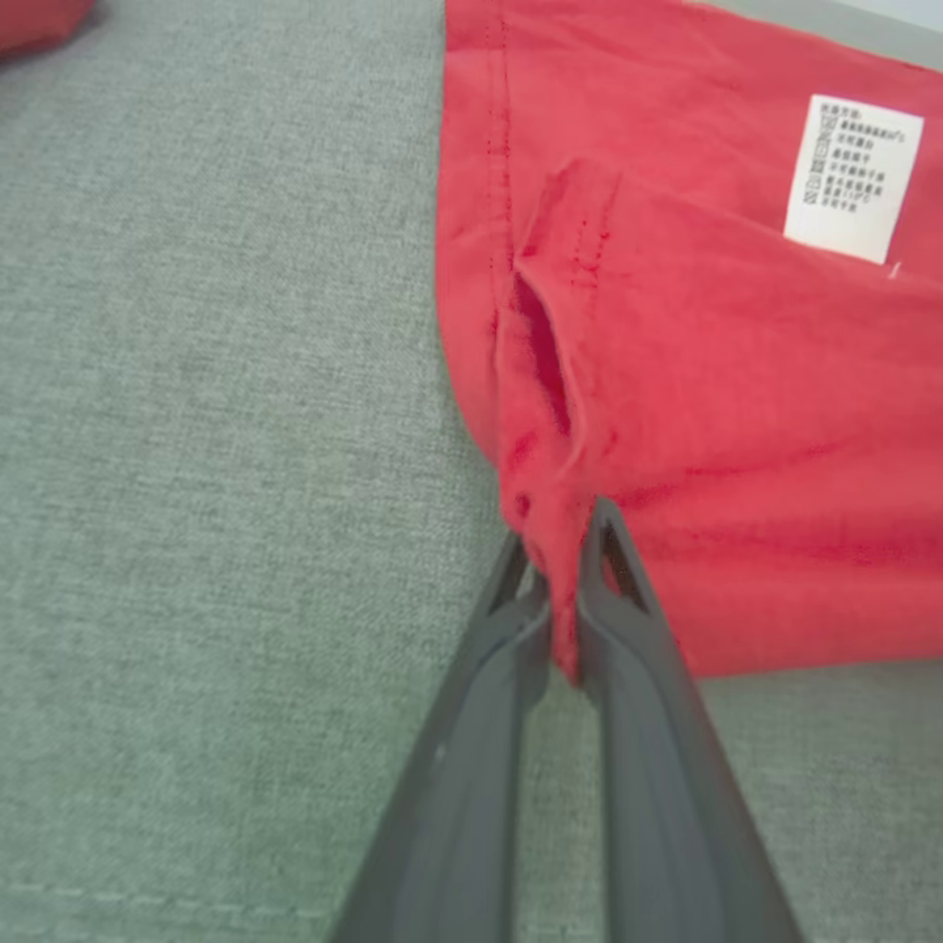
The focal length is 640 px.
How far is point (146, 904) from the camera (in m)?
0.095
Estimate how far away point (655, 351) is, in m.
0.138
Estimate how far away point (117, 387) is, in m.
0.121
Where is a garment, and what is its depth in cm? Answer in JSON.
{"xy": [918, 476], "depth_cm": 13.2}
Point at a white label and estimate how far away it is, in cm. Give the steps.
Pixel: (861, 139)
Opposite edges: (797, 165), (904, 191)
Size in the image = √((904 - 797)² + (191 - 165)²) = 110 px
Actual size ≈ 2.6 cm
Distance = focal length × actual size / size in the image = 640 × 2.6 / 110 = 15.1 cm
